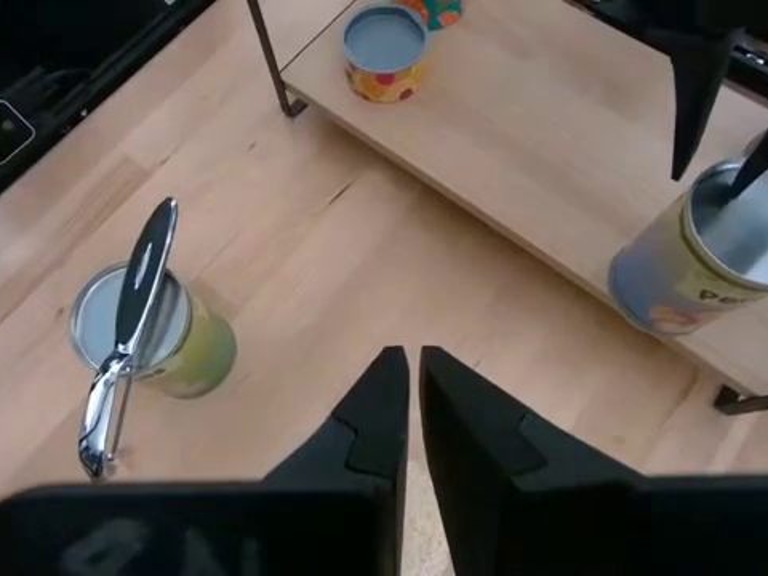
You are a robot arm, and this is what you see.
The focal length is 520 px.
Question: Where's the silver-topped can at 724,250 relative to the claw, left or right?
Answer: right

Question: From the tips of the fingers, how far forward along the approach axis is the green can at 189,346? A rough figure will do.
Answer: 17 cm

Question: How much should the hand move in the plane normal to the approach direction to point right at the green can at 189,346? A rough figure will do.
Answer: 12 cm to the left and 8 cm down

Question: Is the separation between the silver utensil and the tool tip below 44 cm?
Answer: yes

